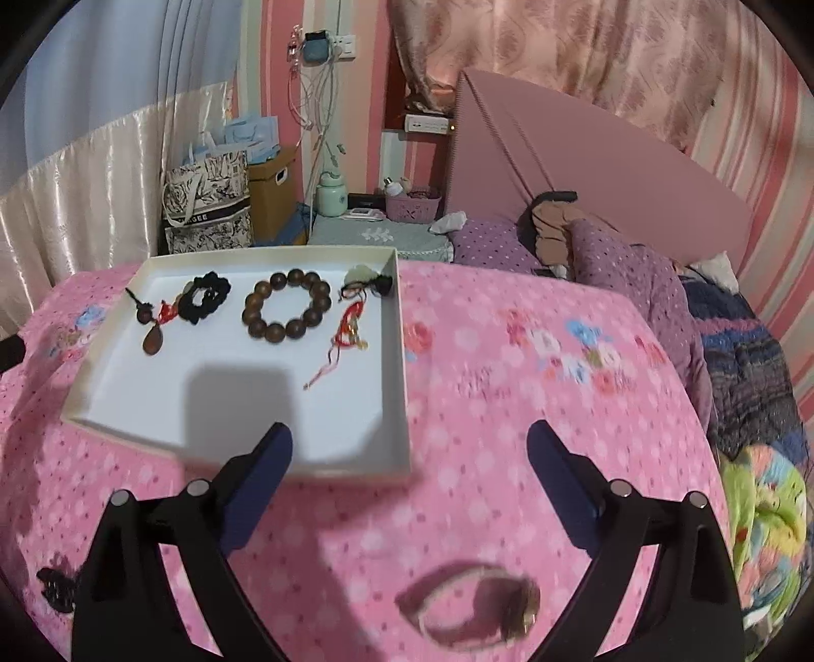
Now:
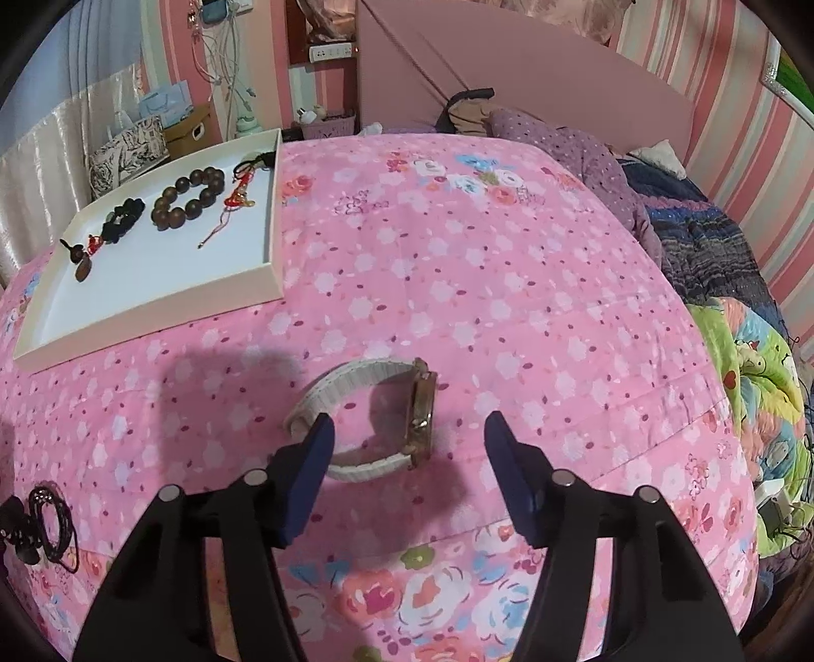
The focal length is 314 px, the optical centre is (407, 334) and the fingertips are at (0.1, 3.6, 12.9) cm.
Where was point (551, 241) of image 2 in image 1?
[635, 439]
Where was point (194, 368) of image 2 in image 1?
[307, 535]
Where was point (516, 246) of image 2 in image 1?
[609, 451]
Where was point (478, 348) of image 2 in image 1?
[565, 553]
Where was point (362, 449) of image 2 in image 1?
[463, 626]
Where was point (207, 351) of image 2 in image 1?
[322, 524]
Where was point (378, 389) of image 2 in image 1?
[484, 581]
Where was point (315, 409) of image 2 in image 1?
[434, 600]
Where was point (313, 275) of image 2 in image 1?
[436, 469]
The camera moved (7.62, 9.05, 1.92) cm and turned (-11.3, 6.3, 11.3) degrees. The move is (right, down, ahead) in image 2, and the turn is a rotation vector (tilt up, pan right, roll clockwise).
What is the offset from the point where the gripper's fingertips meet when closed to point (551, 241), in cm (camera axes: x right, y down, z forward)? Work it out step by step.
Same point in image 1: (635, 439)
Lens distortion: too large to triangulate
Depth ≈ 24.2 cm
Right of the camera ≈ 12.4 cm
Down from the camera ≈ -8.1 cm
Offset = (right, down, depth) - fingertips = (12.4, -8.1, 24.2) - (0.1, 3.6, 12.9) = (12.3, -11.7, 11.3) cm
If I closed now, would that point be between the fingertips? no
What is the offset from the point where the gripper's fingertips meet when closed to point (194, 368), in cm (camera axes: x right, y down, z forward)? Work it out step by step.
Same point in image 1: (307, 535)
Lens distortion: too large to triangulate
Depth ≈ 16.9 cm
Right of the camera ≈ -13.8 cm
Down from the camera ≈ 2.2 cm
Offset = (right, down, depth) - fingertips = (-13.8, 2.2, 16.9) - (0.1, 3.6, 12.9) = (-13.9, -1.4, 4.0) cm
If I closed now, would that point be between the fingertips? no
